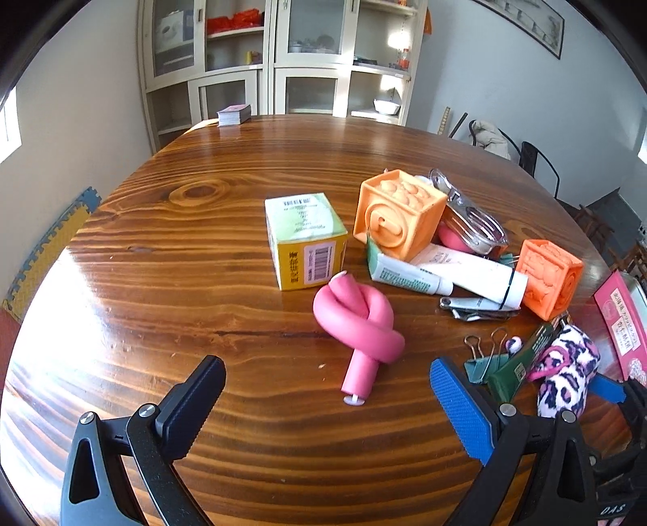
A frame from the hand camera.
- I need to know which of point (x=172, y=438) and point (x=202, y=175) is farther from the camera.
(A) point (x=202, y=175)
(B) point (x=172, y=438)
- A
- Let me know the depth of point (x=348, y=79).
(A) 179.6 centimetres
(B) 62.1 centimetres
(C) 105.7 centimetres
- C
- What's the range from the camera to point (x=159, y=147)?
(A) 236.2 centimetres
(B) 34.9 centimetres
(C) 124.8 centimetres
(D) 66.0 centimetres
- C
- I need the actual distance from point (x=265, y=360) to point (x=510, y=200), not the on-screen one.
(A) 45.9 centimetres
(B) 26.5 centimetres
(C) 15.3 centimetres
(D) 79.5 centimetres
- A
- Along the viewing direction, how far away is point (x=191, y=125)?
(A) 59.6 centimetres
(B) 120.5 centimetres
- B
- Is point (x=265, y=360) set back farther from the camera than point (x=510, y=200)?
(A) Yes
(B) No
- B
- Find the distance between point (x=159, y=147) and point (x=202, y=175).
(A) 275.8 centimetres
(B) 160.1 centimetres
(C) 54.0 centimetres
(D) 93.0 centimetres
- B
